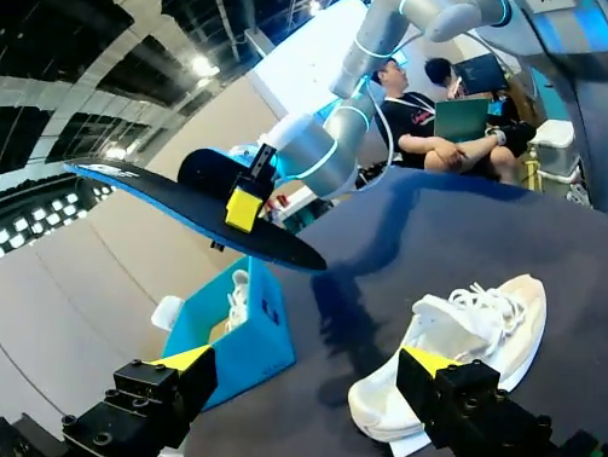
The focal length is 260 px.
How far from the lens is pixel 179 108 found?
17.645ft

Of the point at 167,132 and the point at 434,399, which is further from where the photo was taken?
the point at 167,132

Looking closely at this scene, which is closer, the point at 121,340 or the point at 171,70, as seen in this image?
the point at 121,340

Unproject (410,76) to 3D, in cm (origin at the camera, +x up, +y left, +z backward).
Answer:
(133.9, -90.0, -179.7)

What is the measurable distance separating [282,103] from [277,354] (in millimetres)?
2004

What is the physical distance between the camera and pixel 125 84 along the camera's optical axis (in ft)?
11.673

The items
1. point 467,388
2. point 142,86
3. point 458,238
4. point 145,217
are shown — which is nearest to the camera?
point 467,388

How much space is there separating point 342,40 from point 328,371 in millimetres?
1931

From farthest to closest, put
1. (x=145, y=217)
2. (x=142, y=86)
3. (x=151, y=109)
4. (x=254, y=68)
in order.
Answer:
(x=151, y=109) > (x=142, y=86) > (x=145, y=217) > (x=254, y=68)

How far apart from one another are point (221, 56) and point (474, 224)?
21.563ft

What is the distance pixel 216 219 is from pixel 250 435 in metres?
0.400

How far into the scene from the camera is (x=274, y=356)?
438 millimetres

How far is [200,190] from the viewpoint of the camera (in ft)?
0.889

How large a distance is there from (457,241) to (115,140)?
728.5 centimetres

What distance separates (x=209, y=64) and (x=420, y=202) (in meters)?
6.261

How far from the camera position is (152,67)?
3744 millimetres

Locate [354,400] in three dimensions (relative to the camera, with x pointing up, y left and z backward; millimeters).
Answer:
(-160, -48, -197)

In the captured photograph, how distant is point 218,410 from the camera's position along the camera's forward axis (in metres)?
0.436

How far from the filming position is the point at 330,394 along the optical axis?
0.342 metres

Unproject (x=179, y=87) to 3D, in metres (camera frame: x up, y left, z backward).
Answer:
(3.423, 2.931, -4.904)

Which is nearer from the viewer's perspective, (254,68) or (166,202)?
(166,202)

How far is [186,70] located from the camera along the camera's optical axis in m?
4.646

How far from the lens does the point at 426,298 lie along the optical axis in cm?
20.3
